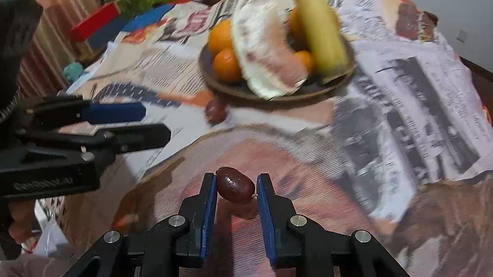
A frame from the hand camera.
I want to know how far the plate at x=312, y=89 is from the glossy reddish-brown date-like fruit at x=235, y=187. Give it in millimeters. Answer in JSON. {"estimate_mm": 130}
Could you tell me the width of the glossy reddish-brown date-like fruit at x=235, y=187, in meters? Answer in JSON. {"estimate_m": 0.023}
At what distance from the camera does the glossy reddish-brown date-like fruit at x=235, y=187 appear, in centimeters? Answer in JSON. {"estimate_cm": 11.8}
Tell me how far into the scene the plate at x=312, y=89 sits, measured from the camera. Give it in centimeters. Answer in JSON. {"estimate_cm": 19.6}
